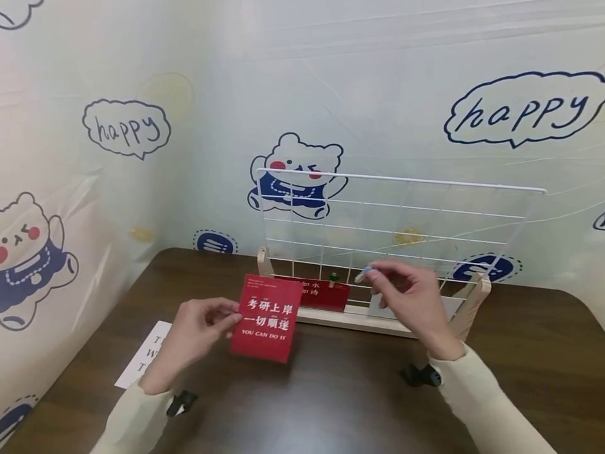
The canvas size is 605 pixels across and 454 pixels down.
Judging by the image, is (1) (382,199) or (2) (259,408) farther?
(1) (382,199)

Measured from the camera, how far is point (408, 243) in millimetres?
653

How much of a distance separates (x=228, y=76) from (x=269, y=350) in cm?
47.8

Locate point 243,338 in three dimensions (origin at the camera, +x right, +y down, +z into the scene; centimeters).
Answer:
(-9.3, 19.5, 46.2)

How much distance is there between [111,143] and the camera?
52.9cm

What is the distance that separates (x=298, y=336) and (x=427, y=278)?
0.296 metres

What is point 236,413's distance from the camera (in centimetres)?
48.0

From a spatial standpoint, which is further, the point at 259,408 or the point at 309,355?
the point at 309,355

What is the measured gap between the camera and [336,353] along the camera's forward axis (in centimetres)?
55.8

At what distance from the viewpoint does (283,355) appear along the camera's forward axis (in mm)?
465

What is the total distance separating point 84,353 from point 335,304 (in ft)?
1.687

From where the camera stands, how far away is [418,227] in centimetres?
62.0

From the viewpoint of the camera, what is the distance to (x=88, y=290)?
58.9 cm

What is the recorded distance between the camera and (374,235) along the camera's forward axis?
662 millimetres

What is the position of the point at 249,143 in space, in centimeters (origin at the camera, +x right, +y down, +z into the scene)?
(-9.6, -16.8, 52.9)

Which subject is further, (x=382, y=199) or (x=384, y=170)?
(x=382, y=199)

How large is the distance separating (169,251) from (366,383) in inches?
24.29

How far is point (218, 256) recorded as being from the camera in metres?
0.819

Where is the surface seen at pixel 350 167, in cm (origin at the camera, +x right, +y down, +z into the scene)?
(8.5, -11.9, 53.7)

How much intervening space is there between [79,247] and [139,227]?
14.4cm

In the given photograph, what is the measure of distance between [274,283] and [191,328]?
0.140m
